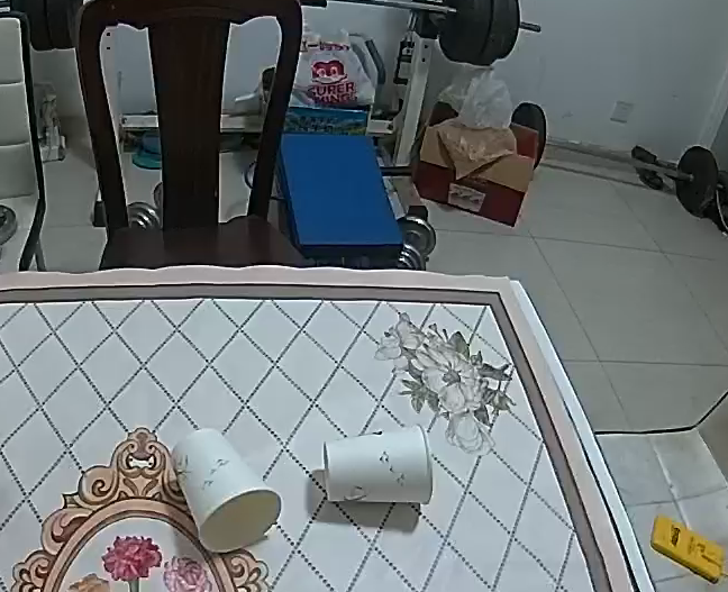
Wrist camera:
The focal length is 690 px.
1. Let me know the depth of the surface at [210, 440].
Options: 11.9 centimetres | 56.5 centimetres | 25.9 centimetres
56.5 centimetres
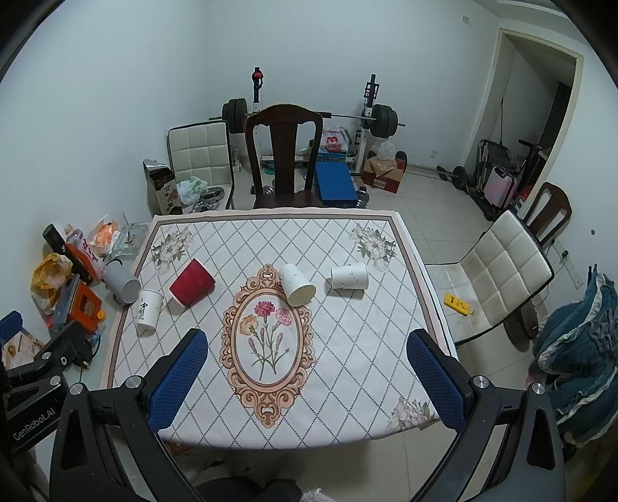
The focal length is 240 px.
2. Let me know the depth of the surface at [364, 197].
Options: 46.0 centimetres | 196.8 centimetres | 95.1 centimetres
196.8 centimetres
